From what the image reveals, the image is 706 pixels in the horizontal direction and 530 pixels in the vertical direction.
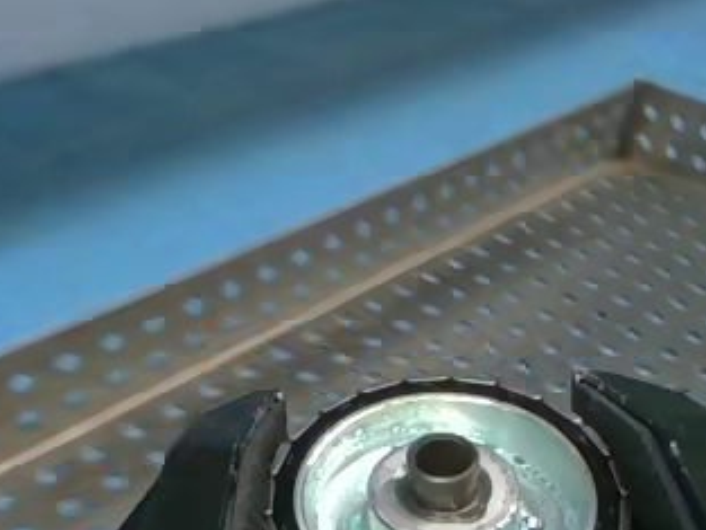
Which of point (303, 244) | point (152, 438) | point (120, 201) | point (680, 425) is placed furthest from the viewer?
point (120, 201)

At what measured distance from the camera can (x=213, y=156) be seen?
1.598ft

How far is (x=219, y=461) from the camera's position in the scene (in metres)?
0.079

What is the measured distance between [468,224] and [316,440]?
327 mm

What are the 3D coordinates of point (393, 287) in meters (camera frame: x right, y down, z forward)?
(0.016, 0.010, 0.372)

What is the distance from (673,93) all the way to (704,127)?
0.079 ft

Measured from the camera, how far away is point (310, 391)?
1.036 ft

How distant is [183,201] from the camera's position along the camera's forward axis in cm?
44.5

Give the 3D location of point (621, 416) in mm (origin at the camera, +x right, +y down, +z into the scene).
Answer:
(25, 14, 84)

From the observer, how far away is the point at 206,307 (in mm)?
327

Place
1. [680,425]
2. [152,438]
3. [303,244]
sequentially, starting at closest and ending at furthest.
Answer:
1. [680,425]
2. [152,438]
3. [303,244]

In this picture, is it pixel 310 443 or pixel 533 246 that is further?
pixel 533 246

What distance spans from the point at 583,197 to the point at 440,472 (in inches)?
14.77

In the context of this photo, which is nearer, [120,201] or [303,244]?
[303,244]

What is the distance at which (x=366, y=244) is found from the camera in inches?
14.70

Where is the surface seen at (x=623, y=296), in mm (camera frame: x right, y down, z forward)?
(112, 14, 371)

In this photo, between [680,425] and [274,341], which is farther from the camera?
[274,341]

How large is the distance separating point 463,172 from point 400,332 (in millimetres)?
92

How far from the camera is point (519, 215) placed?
1.392ft

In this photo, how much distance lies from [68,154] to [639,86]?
1.012ft

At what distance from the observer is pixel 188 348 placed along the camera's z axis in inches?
12.81

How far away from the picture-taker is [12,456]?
0.290 m
